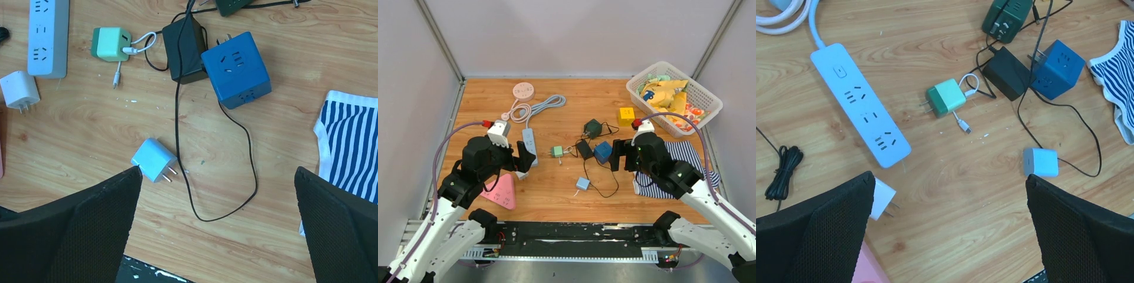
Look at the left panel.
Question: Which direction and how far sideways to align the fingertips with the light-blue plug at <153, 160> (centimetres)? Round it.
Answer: left by 9 cm

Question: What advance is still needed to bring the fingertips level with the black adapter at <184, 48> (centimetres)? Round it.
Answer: 20 cm

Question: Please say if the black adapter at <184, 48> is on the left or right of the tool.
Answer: left

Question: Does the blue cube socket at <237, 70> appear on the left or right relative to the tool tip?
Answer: right

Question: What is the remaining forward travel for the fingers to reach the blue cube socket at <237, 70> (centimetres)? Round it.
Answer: 15 cm

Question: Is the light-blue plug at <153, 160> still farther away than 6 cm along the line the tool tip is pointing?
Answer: yes

